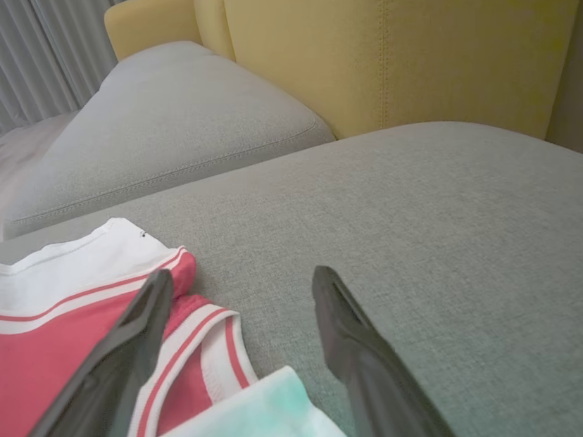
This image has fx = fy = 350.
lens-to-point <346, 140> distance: 16.3 inches.
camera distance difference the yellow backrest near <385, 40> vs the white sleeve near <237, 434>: 14.1 inches.
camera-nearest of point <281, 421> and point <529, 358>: Point <281, 421>.
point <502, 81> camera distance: 20.9 inches.
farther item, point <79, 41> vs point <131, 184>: Point <79, 41>.
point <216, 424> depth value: 4.6 inches.
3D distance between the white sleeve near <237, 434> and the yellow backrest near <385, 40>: 19.2 inches.
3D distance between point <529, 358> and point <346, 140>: 11.9 inches.
